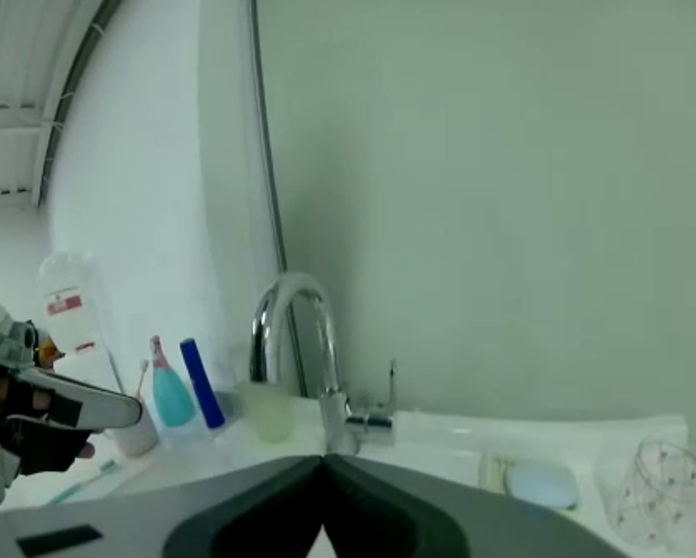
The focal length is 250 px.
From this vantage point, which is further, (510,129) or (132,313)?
(132,313)

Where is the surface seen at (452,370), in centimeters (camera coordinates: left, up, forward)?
(-19.7, -16.3, 43.3)

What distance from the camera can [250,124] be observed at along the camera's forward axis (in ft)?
1.857

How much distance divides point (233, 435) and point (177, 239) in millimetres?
439

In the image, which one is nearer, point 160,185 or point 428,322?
point 428,322

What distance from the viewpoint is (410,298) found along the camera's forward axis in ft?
1.514

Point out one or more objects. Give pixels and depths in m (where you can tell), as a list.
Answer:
- pink cup [137,433]: 0.300 m
- teal toothbrush [90,477]

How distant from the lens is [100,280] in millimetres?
830

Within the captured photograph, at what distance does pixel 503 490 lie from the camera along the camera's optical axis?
0.191 meters

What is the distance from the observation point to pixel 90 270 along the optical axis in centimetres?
90.1

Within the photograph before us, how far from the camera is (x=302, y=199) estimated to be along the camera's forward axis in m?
0.541

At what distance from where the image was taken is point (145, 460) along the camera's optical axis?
281 mm

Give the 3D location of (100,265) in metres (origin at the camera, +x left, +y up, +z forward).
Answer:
(1.057, 0.111, 0.806)

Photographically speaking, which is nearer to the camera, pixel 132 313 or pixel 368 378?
pixel 368 378

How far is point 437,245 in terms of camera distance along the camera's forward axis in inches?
17.25

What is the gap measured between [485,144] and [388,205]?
19.8 cm

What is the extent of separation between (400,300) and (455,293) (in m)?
0.099

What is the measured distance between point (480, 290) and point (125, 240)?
0.972 m
